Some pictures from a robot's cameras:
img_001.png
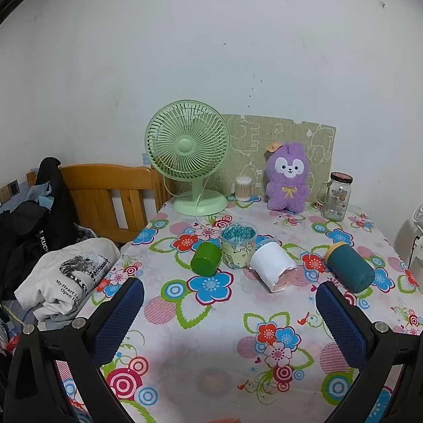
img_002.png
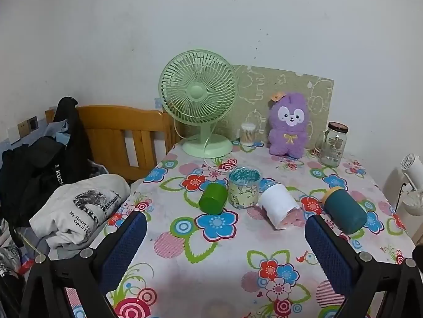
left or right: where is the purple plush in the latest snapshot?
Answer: right
